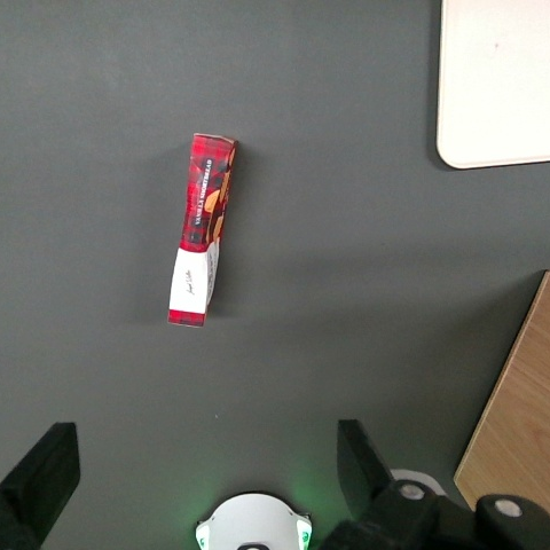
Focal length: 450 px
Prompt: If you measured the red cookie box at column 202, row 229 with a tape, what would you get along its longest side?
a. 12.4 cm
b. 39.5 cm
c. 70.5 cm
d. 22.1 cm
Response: d. 22.1 cm

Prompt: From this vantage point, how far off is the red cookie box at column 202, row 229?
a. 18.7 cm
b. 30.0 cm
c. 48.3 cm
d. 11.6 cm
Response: c. 48.3 cm

